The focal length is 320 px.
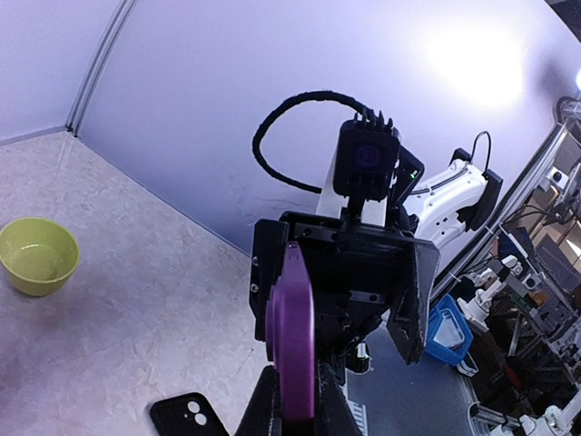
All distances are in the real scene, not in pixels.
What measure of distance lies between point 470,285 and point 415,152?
33.49 inches

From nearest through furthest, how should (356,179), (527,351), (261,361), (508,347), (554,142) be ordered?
1. (356,179)
2. (261,361)
3. (554,142)
4. (527,351)
5. (508,347)

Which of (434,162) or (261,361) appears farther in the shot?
(434,162)

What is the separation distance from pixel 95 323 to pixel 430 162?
0.690m

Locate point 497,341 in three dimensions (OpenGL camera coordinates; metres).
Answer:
(2.491, -1.477, -3.125)

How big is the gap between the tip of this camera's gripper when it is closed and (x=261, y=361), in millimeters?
401

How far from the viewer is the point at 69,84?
0.579m

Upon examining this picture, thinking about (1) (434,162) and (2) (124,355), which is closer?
(2) (124,355)

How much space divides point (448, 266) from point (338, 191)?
26.34 inches

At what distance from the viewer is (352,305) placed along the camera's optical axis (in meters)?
0.226

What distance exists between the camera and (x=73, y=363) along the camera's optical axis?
0.891 feet

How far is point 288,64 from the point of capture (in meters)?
0.611

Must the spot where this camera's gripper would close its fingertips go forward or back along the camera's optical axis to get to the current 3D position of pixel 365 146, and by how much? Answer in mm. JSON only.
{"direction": "forward", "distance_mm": 81}

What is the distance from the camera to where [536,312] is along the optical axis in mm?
2891

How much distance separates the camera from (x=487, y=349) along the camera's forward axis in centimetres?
303.7

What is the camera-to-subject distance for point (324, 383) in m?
0.078

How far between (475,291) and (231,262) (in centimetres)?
114.4

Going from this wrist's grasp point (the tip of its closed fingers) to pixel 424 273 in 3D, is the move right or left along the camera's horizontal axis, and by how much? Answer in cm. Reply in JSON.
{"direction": "right", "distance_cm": 7.9}

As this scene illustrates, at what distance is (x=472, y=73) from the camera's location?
0.571 metres

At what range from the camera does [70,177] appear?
51.4cm

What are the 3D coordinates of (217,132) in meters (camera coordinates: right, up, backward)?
(-0.163, 0.190, -0.677)

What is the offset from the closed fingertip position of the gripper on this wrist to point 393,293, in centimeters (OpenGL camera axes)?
(7.3, -0.4, -12.8)

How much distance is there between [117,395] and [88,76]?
71.2 cm

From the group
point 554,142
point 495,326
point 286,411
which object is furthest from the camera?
point 495,326

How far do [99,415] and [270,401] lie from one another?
304mm

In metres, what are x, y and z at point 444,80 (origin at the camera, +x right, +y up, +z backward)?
(0.325, 0.294, -0.586)

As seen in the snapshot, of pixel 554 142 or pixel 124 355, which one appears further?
pixel 554 142
